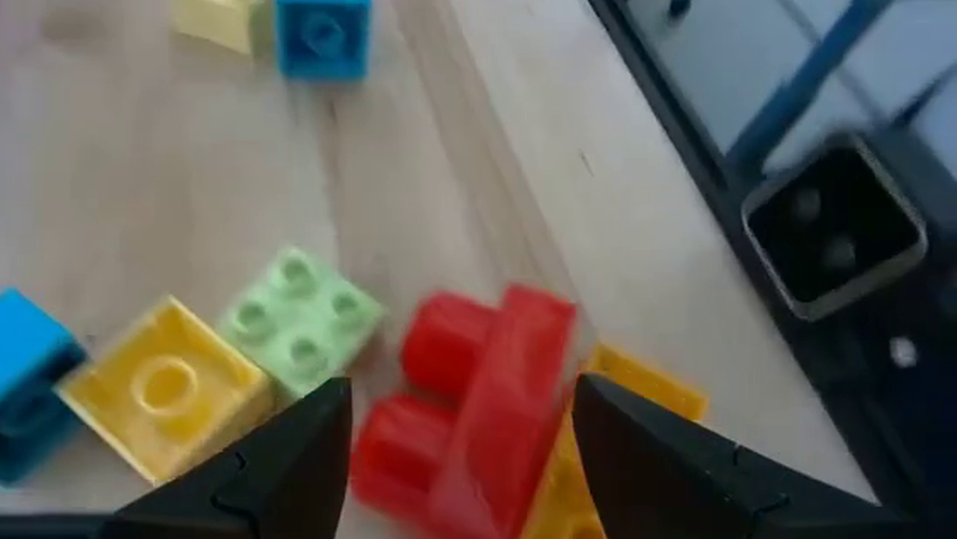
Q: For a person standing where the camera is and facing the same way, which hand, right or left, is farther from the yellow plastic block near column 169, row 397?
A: Right.
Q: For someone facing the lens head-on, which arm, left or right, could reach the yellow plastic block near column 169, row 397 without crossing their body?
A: Right.
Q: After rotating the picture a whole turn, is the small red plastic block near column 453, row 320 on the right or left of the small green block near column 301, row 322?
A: Right.
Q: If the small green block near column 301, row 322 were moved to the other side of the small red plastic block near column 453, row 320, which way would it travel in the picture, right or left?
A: Right.
